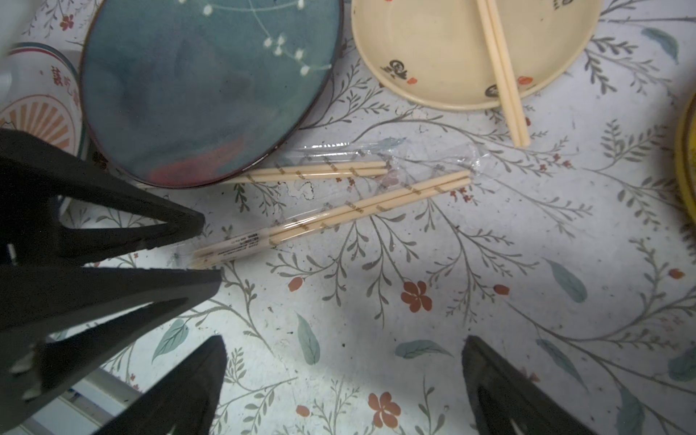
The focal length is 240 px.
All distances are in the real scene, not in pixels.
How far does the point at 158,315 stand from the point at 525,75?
0.236 m

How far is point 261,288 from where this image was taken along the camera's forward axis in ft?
0.546

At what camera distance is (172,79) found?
0.656 feet

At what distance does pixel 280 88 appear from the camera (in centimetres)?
17.9

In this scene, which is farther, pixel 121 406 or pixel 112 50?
pixel 112 50

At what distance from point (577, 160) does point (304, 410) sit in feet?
0.722

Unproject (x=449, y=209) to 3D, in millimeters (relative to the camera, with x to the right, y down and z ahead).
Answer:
(67, -2, 155)

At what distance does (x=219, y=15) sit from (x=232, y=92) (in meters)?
0.073

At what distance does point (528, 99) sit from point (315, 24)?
0.153m

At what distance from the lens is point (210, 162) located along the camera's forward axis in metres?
0.169

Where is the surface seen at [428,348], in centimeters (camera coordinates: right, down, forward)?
(4.9, 7.5, 14.4)

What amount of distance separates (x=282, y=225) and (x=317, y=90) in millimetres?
87

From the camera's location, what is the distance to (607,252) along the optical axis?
0.449ft

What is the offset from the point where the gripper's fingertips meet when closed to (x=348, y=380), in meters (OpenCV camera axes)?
(0.001, 0.044, 0.053)

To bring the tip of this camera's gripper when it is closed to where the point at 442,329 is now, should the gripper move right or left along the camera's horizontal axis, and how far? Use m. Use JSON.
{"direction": "right", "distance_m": 0.057}

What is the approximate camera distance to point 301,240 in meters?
0.167

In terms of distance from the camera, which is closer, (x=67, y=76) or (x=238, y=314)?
(x=238, y=314)

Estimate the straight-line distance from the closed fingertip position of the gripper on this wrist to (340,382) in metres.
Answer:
0.071

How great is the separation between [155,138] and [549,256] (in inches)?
10.94

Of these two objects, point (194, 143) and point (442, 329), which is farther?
point (194, 143)

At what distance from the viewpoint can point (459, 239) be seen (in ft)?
0.496

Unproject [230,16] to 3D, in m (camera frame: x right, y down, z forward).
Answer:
(-0.096, -0.154, 0.203)

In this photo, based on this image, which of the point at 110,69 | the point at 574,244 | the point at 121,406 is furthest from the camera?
the point at 110,69

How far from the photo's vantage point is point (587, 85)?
155 mm

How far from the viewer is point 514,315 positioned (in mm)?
139

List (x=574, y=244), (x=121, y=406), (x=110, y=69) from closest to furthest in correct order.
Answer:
(x=574, y=244) < (x=121, y=406) < (x=110, y=69)

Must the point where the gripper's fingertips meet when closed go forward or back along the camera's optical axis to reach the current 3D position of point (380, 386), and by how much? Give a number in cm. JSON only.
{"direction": "forward", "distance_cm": 4.9}
